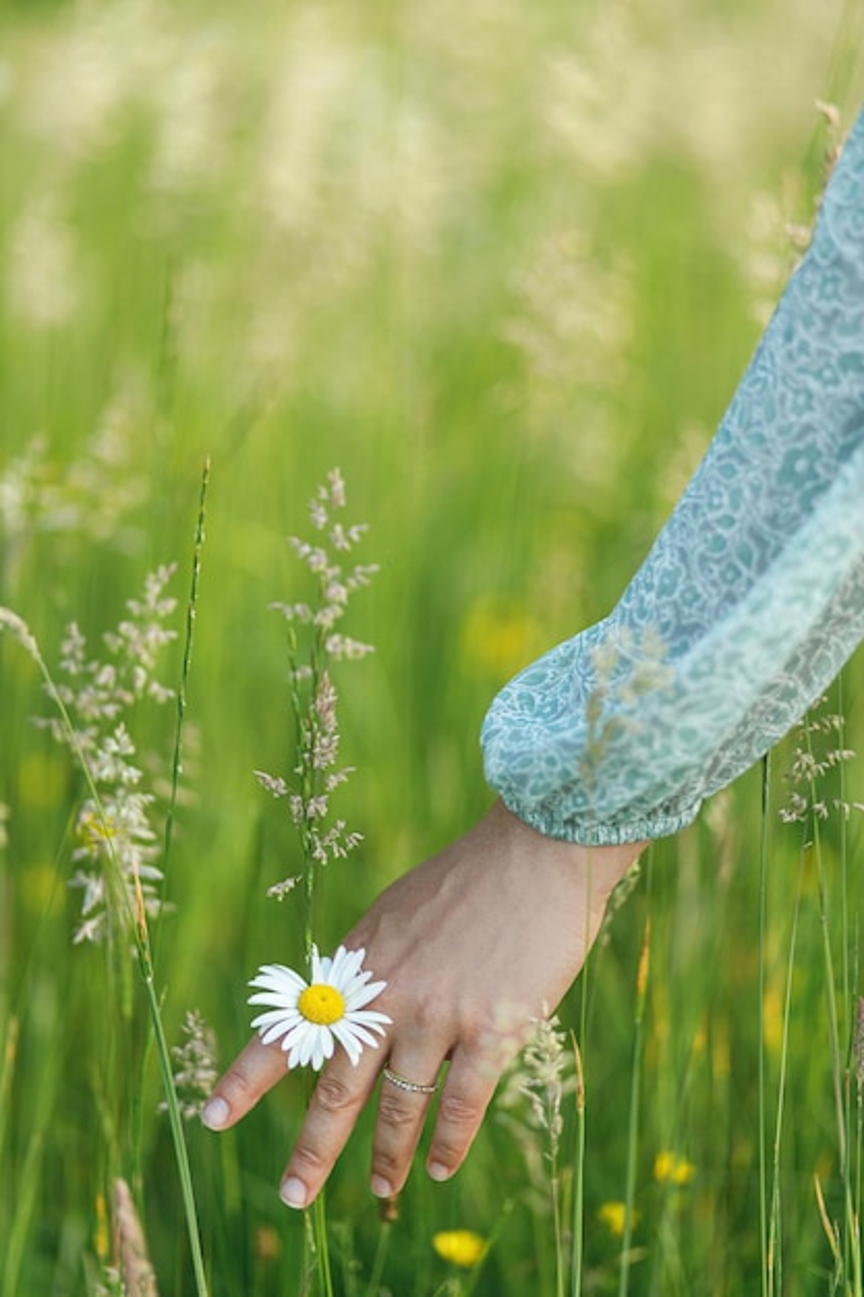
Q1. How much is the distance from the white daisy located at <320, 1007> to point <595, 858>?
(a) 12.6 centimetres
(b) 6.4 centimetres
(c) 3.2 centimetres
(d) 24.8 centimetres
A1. a

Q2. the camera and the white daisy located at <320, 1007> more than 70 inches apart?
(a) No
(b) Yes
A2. a

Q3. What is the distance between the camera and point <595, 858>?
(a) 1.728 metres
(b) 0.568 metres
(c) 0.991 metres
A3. c

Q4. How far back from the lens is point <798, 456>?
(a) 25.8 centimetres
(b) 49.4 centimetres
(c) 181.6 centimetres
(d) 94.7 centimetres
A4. d

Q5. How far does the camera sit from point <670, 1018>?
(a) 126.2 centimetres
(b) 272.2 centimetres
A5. a

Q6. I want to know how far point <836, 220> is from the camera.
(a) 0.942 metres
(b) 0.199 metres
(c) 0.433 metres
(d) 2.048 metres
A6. a

